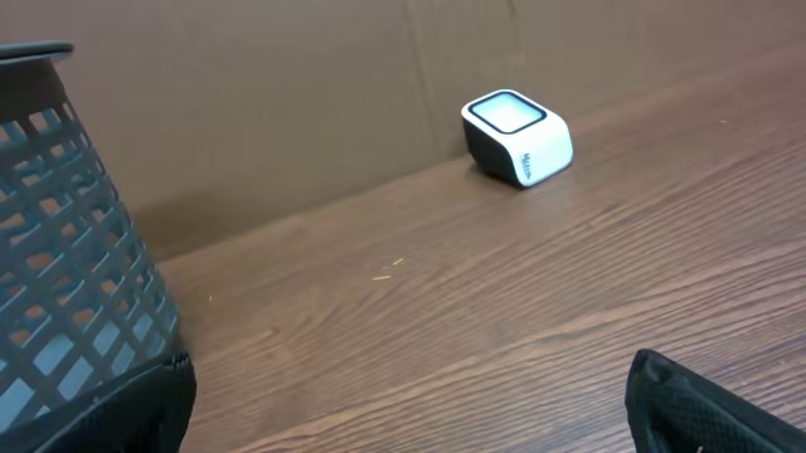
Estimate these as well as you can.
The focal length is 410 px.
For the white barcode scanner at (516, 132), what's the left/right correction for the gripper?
Right by 13.0cm.
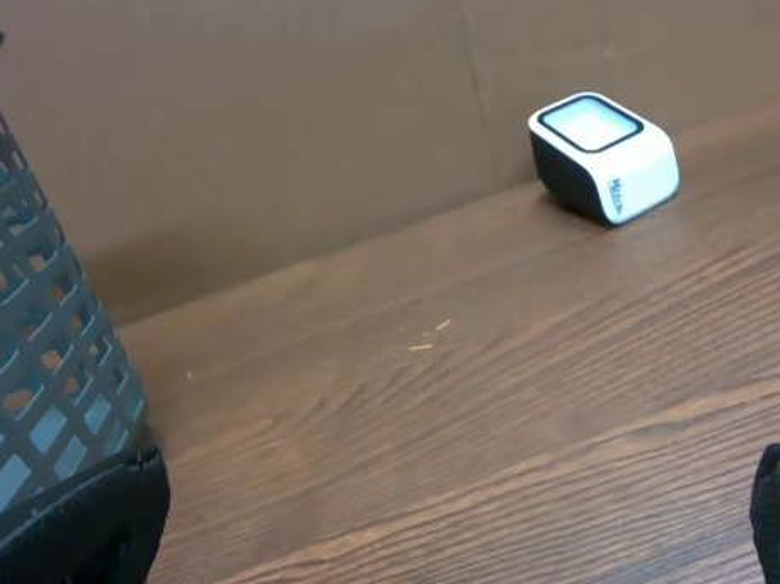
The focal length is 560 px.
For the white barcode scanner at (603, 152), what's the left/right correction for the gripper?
Right by 13.0cm.
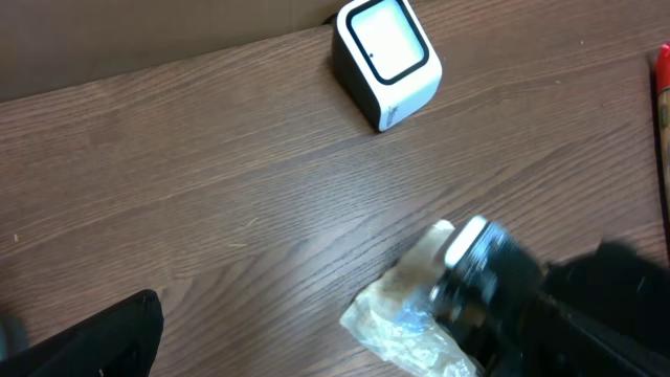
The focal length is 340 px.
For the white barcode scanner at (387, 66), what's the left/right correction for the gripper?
Right by 5.3cm.
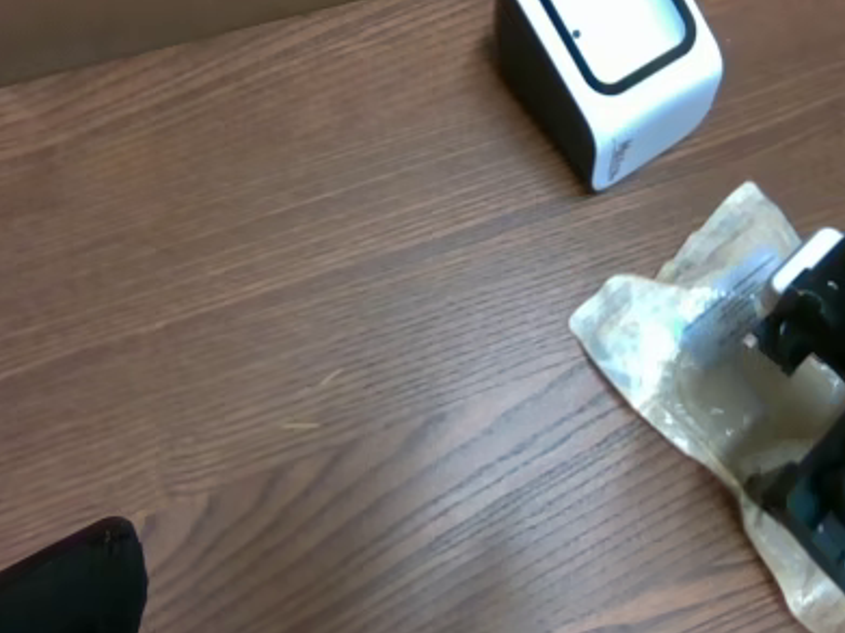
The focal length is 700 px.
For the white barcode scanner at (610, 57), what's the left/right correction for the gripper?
Right by 5.3cm.
